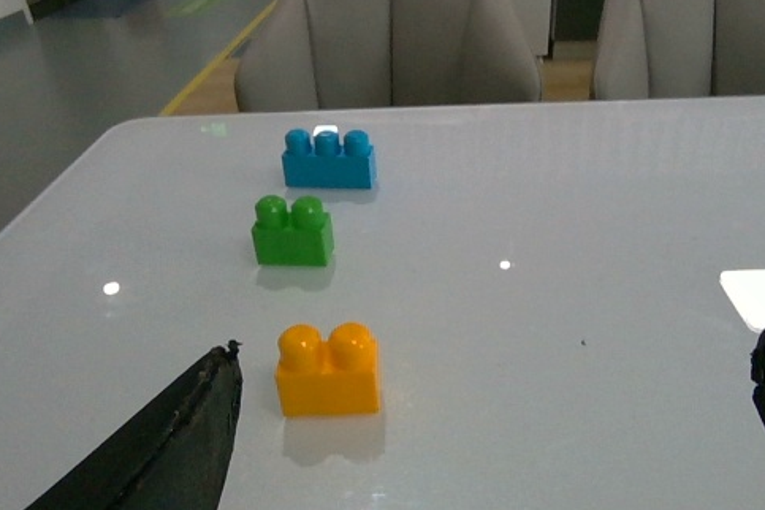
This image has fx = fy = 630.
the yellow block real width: 6.5 cm
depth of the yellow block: 39.6 cm
